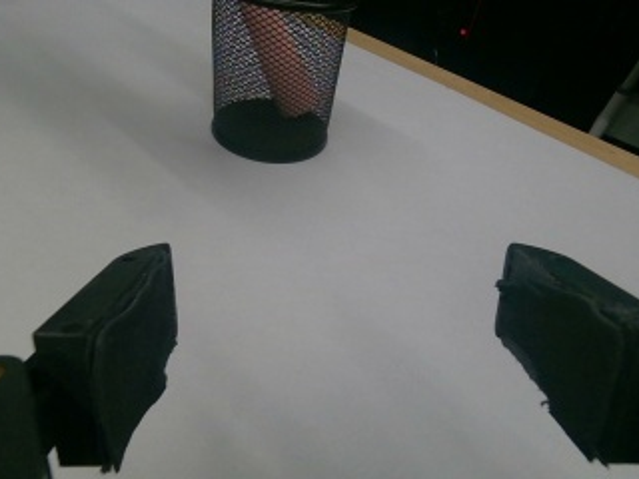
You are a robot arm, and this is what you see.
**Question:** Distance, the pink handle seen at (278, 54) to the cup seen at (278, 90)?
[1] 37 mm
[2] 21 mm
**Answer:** 2

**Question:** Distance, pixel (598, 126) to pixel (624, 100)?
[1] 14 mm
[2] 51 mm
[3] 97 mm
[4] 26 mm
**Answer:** 3

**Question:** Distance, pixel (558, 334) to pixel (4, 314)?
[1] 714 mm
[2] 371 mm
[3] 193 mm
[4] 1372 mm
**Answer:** 3

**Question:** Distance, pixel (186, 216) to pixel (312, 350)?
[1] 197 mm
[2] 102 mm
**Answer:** 2

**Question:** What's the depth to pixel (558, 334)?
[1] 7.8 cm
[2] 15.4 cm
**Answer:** 1

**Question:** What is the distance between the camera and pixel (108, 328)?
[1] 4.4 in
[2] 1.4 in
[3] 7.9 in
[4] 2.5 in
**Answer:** 4

